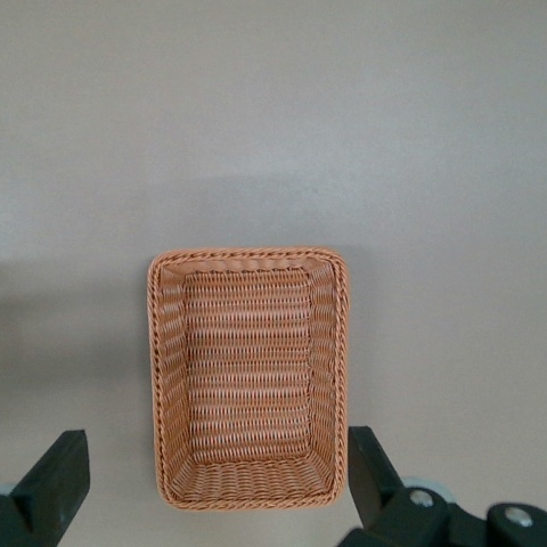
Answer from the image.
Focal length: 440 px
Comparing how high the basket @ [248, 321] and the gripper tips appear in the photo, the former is higher.
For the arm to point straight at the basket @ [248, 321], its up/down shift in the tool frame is 5.3 centimetres down.
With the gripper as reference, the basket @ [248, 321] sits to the right.
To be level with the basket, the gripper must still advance 43.1 centimetres.
